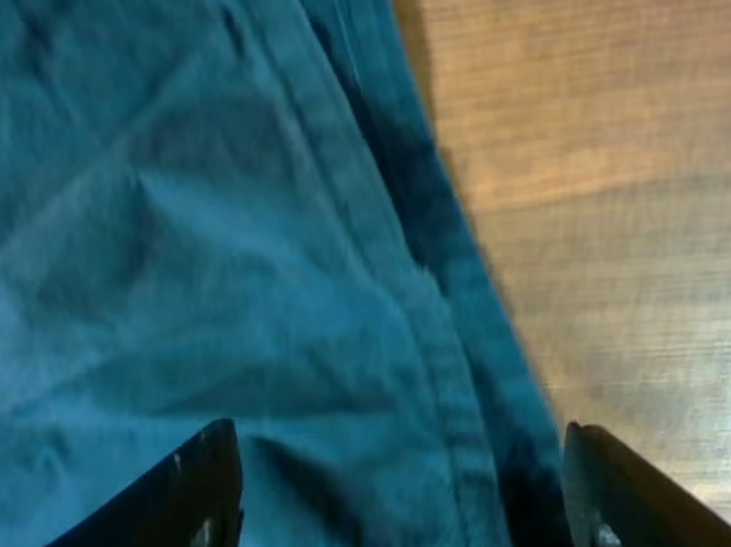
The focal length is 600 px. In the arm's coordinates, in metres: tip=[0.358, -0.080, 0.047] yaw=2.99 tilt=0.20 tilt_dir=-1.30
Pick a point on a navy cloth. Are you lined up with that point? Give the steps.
Navy cloth: pixel (154, 244)
Spot straight below the gripper: (435, 321)
Offset right in the picture ≈ -0.070 m
Offset up in the picture ≈ 0.018 m
Picture right, in the arm's axes = (cos(yaw), sin(yaw)) = (cos(2.99), sin(2.99)) = (-0.989, 0.151)
Picture up, in the arm's axes = (-sin(yaw), cos(yaw)) = (-0.151, -0.989)
Move = offset right * picture right + offset up * picture up = -0.070 * (-0.989, 0.151) + 0.018 * (-0.151, -0.989) = (0.067, -0.028) m
Goal = tip + move = (0.358, -0.080) + (0.067, -0.028) = (0.425, -0.108) m
Distance to move = sqrt(0.067^2 + (-0.028)^2) = 0.073 m
Lined up (within 0.02 m)? 0.073 >= 0.02, so no
